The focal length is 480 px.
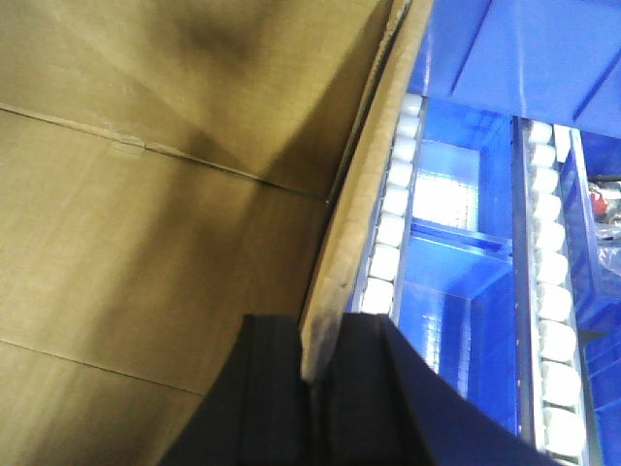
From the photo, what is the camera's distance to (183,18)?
245 millimetres

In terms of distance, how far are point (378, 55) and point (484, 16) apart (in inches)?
12.07

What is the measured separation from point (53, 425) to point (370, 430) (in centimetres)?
24.1

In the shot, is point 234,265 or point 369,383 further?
point 234,265

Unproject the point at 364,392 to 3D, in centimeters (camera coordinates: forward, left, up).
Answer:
(8.4, -1.0, -3.1)

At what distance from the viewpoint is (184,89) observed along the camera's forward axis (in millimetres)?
289

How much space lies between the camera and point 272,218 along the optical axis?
324 mm

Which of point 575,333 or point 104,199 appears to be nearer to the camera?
point 104,199

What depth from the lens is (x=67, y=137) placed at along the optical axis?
13.11 inches

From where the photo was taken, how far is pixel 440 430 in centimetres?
6.8

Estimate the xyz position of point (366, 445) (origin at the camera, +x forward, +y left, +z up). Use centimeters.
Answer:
(7.2, -0.8, -3.4)

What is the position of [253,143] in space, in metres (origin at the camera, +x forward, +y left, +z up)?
(0.308, 0.036, 0.047)

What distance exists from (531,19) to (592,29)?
0.173ft

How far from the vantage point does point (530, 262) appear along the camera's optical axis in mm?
448

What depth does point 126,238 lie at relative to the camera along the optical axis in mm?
304

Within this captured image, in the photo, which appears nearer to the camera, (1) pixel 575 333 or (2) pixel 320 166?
(2) pixel 320 166

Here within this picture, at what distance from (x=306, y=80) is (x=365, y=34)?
0.042 meters

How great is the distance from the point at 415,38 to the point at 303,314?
17.2 centimetres

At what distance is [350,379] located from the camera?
0.088 m

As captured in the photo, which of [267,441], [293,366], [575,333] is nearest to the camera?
[267,441]

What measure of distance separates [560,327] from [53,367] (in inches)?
14.79

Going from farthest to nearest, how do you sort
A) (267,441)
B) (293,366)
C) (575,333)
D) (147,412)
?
(575,333), (147,412), (293,366), (267,441)

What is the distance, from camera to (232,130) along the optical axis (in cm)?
30.5
